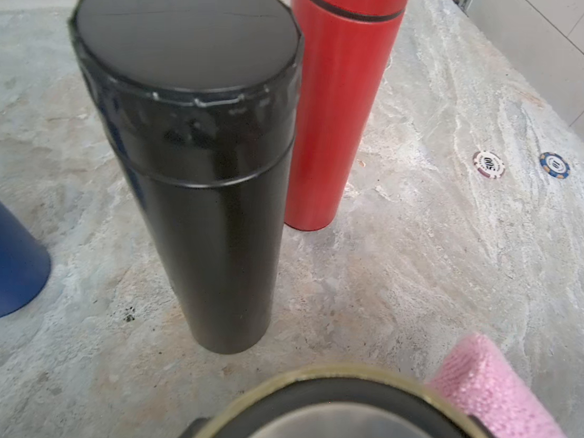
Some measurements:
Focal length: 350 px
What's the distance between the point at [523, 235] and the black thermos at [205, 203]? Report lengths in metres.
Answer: 0.36 metres
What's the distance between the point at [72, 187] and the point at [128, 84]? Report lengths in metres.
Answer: 0.29 metres
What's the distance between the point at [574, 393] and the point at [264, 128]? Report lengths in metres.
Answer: 0.34 metres
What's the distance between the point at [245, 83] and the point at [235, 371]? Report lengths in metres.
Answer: 0.22 metres
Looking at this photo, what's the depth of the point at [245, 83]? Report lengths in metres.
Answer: 0.09 metres
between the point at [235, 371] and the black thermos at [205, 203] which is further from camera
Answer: The point at [235, 371]
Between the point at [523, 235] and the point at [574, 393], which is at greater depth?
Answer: The point at [523, 235]
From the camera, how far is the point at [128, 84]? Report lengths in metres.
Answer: 0.09 metres
